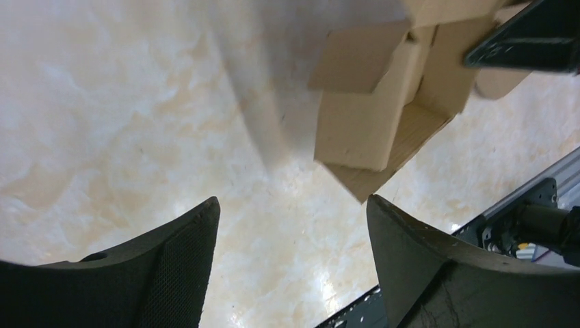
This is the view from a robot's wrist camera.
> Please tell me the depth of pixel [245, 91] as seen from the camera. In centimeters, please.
roughly 25.5 centimeters
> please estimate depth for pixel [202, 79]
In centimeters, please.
roughly 23.9 centimeters
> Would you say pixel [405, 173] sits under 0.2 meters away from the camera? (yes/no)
no
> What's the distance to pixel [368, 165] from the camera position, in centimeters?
roughly 20.2 centimeters
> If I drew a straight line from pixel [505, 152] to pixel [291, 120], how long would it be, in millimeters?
roughly 360 millimeters
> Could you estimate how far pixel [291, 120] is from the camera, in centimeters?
roughly 27.8 centimeters
